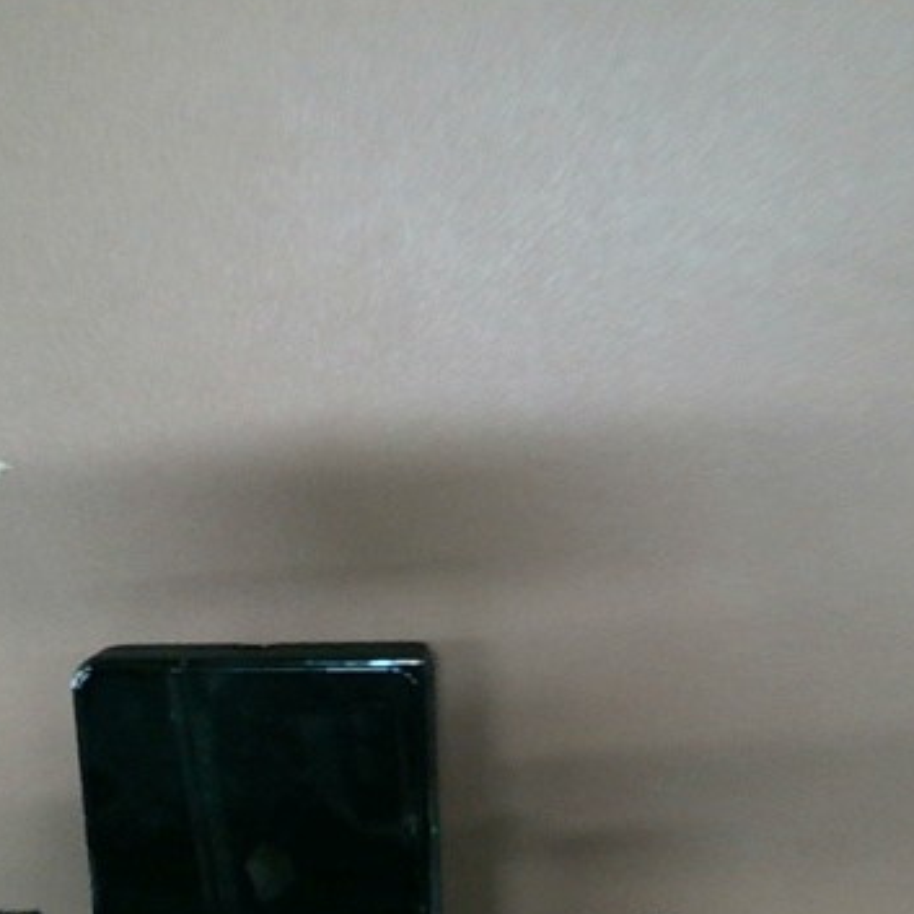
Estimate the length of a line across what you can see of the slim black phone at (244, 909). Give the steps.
Real span ≈ 6.9 cm
Edges: (94, 913), (438, 904)
Span in pixels = √((438 − 94)² + (913 − 904)²) = 344 px
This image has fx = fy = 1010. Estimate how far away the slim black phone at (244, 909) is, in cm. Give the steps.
Depth = focal length × real span / span in pixels = 1010 × 6.9 / 344 = 20.3 cm
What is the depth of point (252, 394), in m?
0.193
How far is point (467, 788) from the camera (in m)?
0.205
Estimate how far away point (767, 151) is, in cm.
17.8
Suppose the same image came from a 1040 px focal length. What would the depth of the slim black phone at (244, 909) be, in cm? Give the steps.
Depth = focal length × real span / span in pixels = 1040 × 6.9 / 344 = 20.9 cm
